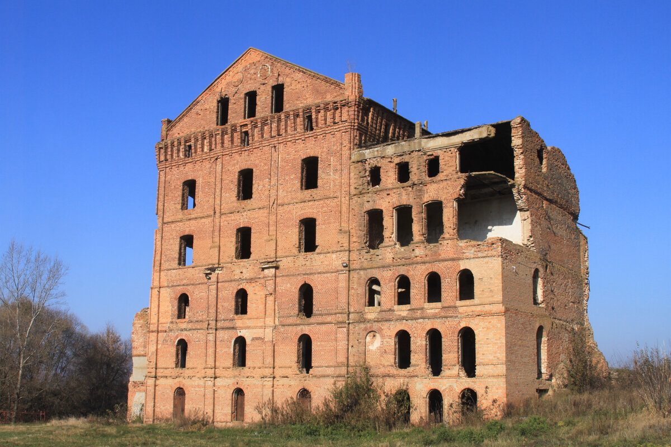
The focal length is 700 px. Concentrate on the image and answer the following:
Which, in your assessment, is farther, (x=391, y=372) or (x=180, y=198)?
(x=180, y=198)

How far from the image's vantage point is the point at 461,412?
2156 cm

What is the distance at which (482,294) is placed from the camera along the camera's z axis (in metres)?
22.2

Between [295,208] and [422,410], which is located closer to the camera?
[422,410]

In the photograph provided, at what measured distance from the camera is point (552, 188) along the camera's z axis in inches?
1029

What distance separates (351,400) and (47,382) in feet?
86.6

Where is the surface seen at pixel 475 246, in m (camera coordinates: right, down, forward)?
(4.54, 0.76, 22.72)

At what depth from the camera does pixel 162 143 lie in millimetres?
31969

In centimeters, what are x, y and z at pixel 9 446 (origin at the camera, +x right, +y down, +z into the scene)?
(-999, 685, 2141)

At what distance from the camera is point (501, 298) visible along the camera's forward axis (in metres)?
21.8

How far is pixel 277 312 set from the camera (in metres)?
26.7

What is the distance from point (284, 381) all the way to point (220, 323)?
3.98 m

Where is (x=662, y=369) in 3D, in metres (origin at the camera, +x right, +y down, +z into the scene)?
(9.08, 4.05, 19.39)

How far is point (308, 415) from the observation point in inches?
949

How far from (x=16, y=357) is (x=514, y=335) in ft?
97.3

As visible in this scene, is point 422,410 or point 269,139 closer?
point 422,410

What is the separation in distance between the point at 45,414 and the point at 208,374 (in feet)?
52.2

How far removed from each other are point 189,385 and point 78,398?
18.9 m

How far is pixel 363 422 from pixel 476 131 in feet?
33.9

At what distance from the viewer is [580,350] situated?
2500 cm

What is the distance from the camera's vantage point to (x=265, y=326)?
26.8 metres
